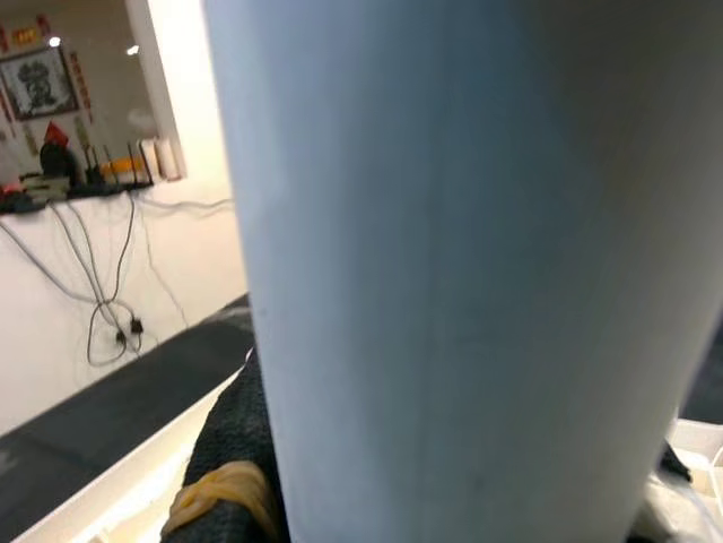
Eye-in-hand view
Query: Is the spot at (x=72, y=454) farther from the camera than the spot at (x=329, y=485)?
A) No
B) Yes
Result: B
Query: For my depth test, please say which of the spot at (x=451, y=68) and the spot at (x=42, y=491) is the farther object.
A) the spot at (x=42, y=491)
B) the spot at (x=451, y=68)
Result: A
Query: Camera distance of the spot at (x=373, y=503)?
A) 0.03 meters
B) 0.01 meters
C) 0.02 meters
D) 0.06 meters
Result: D
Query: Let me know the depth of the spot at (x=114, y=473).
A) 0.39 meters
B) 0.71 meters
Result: A
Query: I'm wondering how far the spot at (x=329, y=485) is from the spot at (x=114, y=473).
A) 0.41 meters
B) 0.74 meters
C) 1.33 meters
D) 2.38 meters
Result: A
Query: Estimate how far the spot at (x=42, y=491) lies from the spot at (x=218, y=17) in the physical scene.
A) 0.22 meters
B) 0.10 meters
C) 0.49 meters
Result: C
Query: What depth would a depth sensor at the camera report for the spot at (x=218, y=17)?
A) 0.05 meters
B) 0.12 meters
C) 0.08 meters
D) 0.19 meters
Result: A
